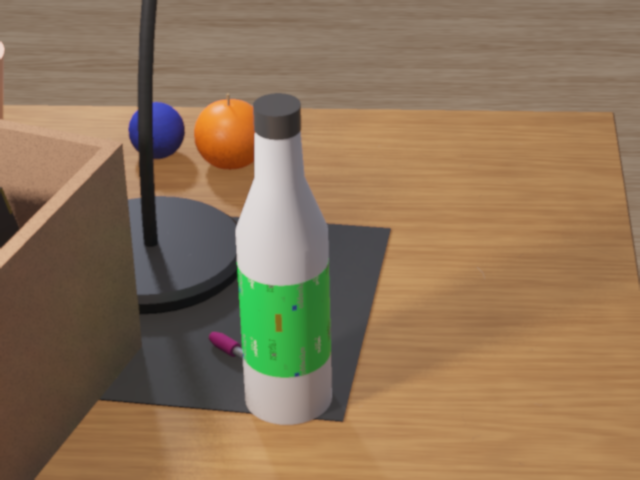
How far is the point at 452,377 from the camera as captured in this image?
1.243 m

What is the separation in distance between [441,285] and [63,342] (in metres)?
0.317

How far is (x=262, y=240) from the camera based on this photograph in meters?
1.126

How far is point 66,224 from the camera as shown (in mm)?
1133

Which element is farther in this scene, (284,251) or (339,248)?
(339,248)

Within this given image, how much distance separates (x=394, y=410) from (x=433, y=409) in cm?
2.7

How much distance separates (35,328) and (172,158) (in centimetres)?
41.0

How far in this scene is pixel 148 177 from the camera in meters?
1.323

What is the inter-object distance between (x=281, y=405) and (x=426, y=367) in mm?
121

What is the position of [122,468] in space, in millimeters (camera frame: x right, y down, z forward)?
(-131, 151, 1169)

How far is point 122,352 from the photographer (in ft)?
4.101

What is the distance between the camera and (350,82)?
10.176 ft

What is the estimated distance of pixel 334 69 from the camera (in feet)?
10.315

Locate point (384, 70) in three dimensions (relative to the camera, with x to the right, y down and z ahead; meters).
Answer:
(0.114, -0.301, 3.137)

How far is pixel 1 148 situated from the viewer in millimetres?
1217

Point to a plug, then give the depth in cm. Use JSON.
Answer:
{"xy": [226, 344], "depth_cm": 126.3}

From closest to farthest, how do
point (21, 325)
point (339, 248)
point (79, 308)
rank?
point (21, 325) → point (79, 308) → point (339, 248)

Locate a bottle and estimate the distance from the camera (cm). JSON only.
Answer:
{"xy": [283, 275], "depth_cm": 113.4}

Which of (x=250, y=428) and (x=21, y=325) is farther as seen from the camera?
(x=250, y=428)
